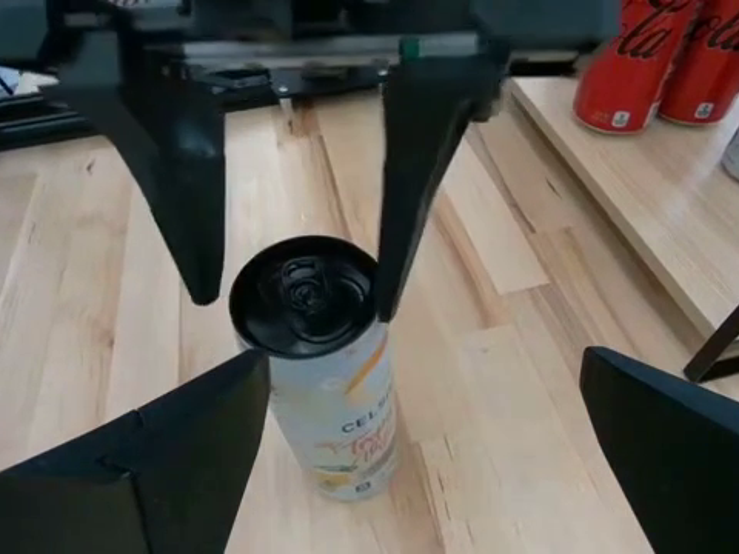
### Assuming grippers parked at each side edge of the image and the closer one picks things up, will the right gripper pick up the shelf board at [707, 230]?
Yes.

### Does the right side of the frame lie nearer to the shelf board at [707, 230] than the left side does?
Yes.

